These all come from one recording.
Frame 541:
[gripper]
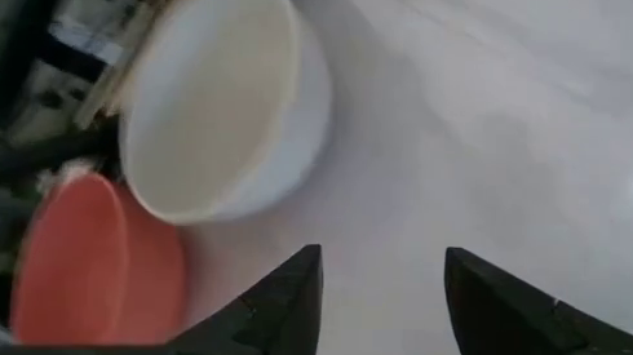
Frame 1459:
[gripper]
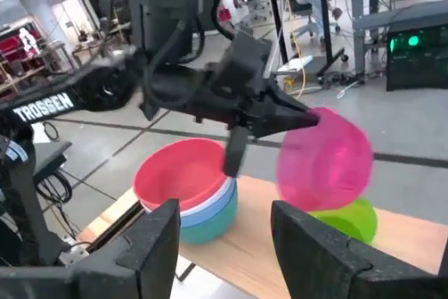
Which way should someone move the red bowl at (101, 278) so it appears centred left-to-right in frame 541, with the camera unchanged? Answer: Right.
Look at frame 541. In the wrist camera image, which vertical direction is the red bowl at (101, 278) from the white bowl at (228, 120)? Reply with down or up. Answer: Down.
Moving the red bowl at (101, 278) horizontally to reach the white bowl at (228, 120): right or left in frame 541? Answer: Right.
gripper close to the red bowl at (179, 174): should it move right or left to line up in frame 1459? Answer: Left.
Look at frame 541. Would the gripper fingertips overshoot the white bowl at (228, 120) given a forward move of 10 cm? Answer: No.
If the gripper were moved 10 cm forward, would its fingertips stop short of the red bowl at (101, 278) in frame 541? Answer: Yes.
